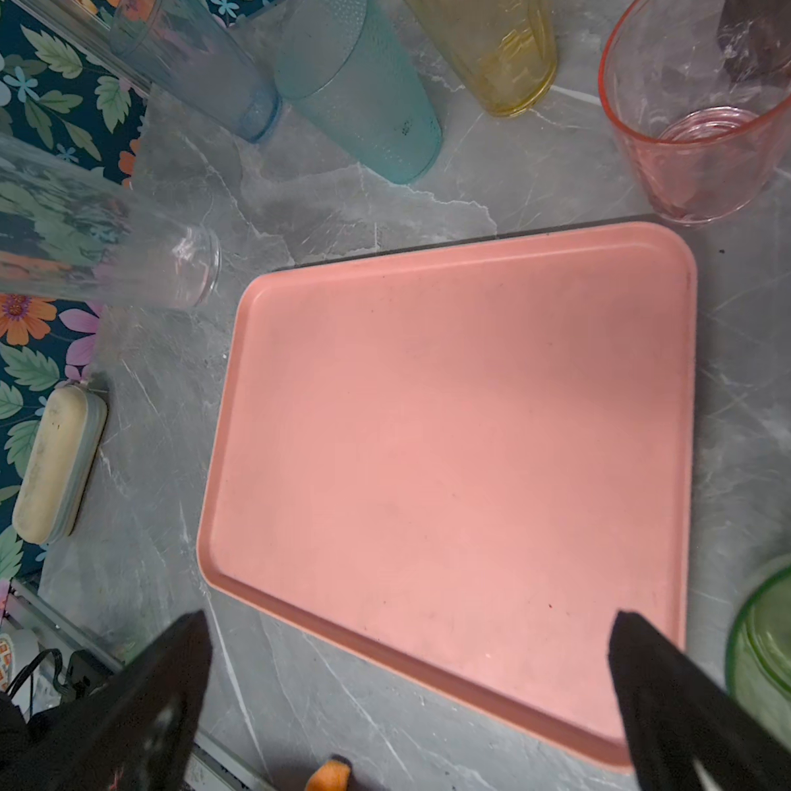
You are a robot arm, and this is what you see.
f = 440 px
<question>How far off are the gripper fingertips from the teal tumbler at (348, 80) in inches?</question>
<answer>11</answer>
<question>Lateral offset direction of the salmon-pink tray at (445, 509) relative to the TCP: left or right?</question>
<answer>right</answer>
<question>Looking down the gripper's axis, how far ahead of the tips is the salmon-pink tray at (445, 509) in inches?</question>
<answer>7</answer>
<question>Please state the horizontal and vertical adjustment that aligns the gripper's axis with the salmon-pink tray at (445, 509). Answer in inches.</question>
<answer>1 to the right, 4 down</answer>
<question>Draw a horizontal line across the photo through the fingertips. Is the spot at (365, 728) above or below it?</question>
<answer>below</answer>
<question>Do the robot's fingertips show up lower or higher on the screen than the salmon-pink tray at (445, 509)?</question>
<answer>lower</answer>
